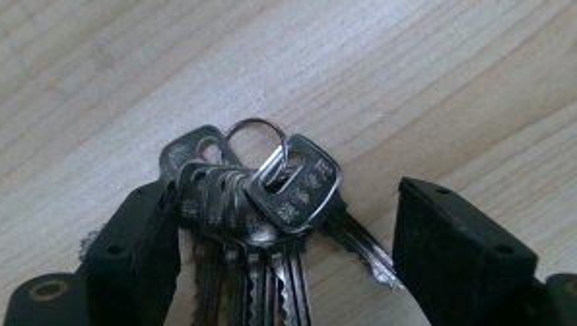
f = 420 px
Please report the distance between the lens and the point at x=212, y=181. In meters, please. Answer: approx. 0.110 m
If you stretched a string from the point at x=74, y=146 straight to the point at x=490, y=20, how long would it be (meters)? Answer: approx. 0.122 m
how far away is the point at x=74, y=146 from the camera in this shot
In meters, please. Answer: approx. 0.115 m
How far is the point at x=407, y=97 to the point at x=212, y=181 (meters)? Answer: approx. 0.058 m
